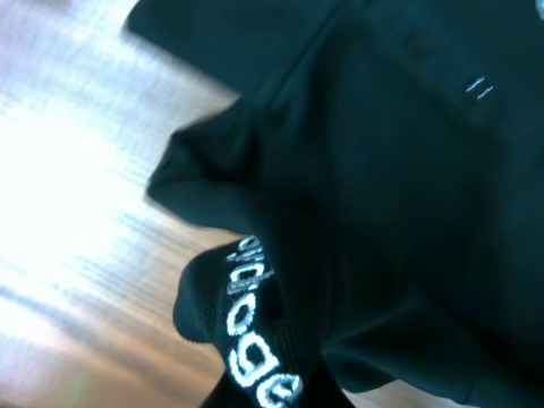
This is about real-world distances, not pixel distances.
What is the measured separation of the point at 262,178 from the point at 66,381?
208mm

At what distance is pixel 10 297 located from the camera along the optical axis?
23.7cm

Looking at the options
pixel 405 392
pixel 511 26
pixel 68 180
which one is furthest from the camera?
pixel 405 392

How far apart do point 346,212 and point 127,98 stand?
5.13 inches

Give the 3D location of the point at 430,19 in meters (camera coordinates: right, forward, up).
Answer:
(0.071, 0.163, 0.083)

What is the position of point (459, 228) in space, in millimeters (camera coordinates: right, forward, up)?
(105, 201, -14)

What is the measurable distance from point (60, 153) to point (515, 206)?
0.820 feet

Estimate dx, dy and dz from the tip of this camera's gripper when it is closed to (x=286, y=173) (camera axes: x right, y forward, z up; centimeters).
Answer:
(0.6, 9.5, 4.9)

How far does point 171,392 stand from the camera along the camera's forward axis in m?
0.260

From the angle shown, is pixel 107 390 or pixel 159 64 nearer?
pixel 159 64

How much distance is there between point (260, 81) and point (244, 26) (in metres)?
0.024

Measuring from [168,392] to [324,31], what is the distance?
0.251 m

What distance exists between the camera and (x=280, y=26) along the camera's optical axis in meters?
0.166

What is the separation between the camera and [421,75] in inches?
6.84

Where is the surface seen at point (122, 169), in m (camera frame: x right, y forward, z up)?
(-0.083, 0.207, 0.019)

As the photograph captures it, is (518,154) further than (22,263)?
No

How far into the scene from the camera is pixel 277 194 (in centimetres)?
19.1

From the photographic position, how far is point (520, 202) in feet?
0.632

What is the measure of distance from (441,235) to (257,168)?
0.109 m

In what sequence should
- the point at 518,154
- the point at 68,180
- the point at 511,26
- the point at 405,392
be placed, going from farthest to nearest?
the point at 405,392, the point at 68,180, the point at 518,154, the point at 511,26

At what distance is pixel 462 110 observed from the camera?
178 millimetres

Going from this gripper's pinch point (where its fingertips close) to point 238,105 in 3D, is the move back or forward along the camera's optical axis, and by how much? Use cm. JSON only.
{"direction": "forward", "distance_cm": 8.8}

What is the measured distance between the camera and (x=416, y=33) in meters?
0.165

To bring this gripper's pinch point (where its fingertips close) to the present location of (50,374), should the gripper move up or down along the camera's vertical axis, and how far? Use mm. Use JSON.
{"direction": "down", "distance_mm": 85}

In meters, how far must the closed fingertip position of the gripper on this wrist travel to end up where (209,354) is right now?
0.172

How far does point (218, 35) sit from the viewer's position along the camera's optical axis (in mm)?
167
